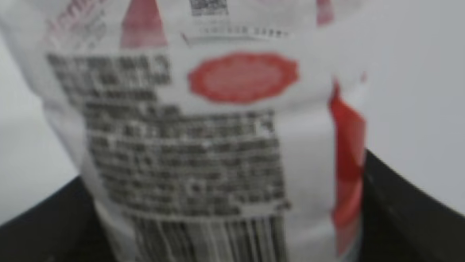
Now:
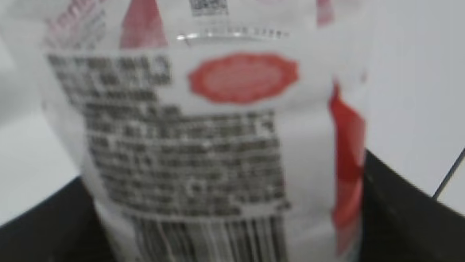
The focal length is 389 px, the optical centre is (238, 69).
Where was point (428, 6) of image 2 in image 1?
[395, 138]
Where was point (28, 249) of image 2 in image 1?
on the gripper
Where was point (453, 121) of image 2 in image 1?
hidden
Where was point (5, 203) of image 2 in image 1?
out of view
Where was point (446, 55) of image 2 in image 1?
hidden
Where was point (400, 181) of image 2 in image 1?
on the gripper
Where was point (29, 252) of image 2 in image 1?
on the gripper
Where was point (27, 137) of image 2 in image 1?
out of view
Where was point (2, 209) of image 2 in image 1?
out of view
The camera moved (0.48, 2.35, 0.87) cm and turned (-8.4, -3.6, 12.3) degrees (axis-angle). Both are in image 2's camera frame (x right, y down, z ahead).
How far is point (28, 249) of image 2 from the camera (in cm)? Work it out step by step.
Match in image 1: it moves with the camera, so can't triangulate
Estimated depth: about 6.3 cm
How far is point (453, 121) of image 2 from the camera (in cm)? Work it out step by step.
Match in image 1: hidden, so can't triangulate
Estimated depth: about 27.7 cm
